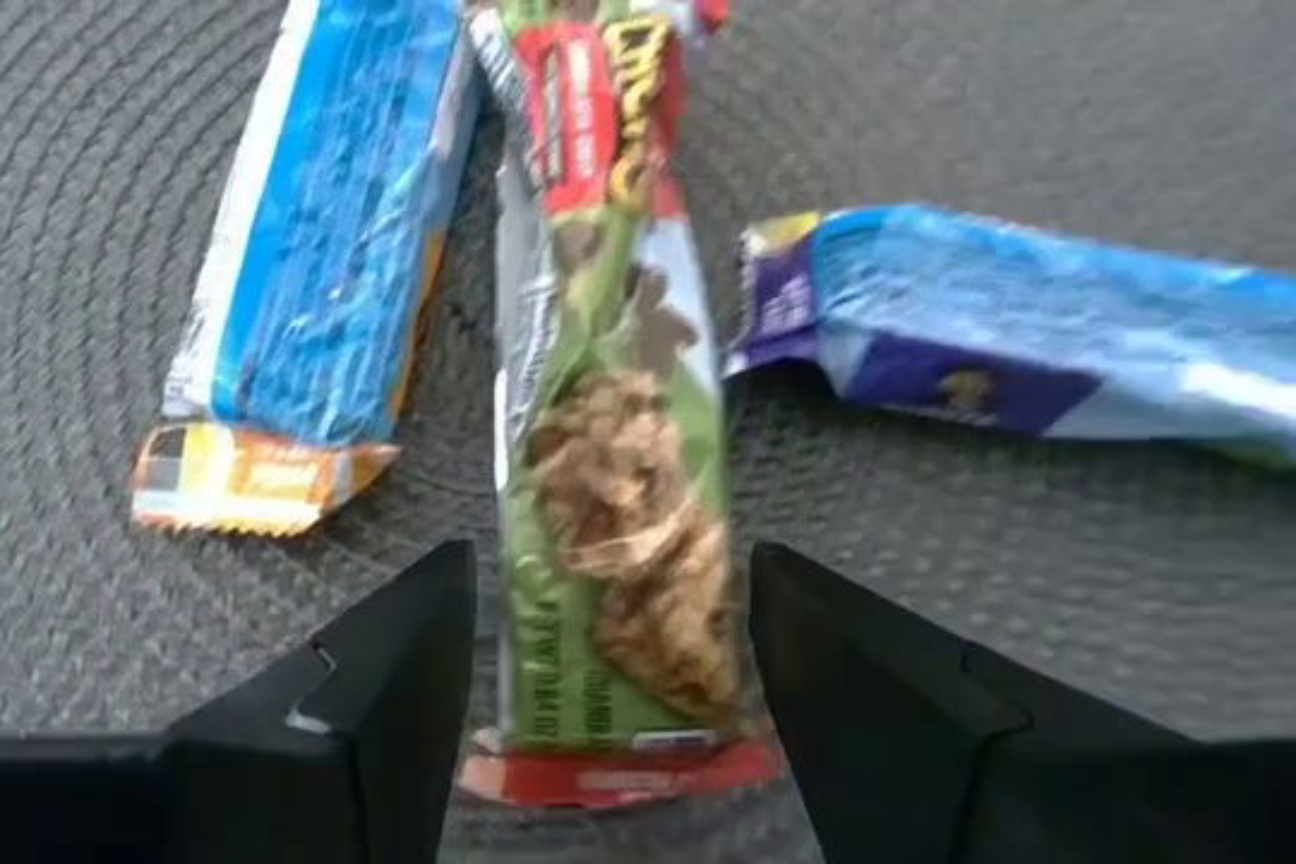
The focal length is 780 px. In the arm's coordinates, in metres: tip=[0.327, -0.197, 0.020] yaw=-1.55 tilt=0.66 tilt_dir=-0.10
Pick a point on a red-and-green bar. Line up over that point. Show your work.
Red-and-green bar: at (613, 387)
Where the gripper would land: (614, 574)
Offset right in the picture ≈ -0.002 m
Offset up in the picture ≈ 0.024 m
Picture right, in the arm's axes = (cos(yaw), sin(yaw)) = (cos(-1.55), sin(-1.55)) = (0.021, -1.000)
Picture up, in the arm's axes = (-sin(yaw), cos(yaw)) = (1.000, 0.021)
Move = offset right · picture right + offset up · picture up = -0.002 · (0.021, -1.000) + 0.024 · (1.000, 0.021) = (0.024, 0.003) m
Target = tip + move = (0.327, -0.197) + (0.024, 0.003) = (0.351, -0.194) m
Distance to move = √(0.024² + 0.003²) = 0.024 m
Lined up before the move (within 0.02 m)? 0.024 ≥ 0.02, so no
